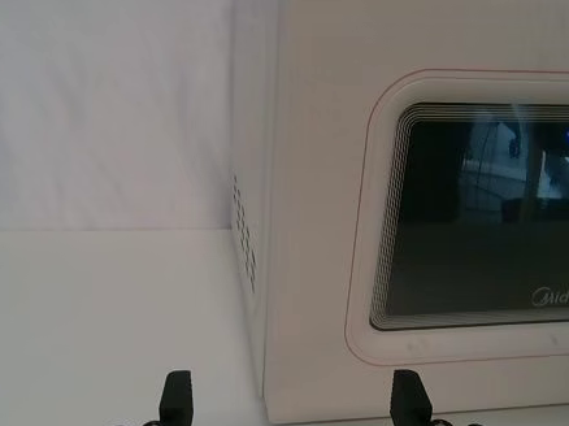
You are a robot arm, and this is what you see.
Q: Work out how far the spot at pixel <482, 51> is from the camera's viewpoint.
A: approximately 224 millimeters
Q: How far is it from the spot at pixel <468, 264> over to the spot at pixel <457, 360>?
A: approximately 60 millimeters
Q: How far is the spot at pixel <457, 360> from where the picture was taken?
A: approximately 296 millimeters
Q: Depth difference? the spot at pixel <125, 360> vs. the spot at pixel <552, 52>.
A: approximately 136 millimeters
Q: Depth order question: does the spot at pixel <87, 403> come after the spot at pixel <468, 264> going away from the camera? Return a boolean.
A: true
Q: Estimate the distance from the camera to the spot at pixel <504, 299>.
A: approximately 291 millimeters
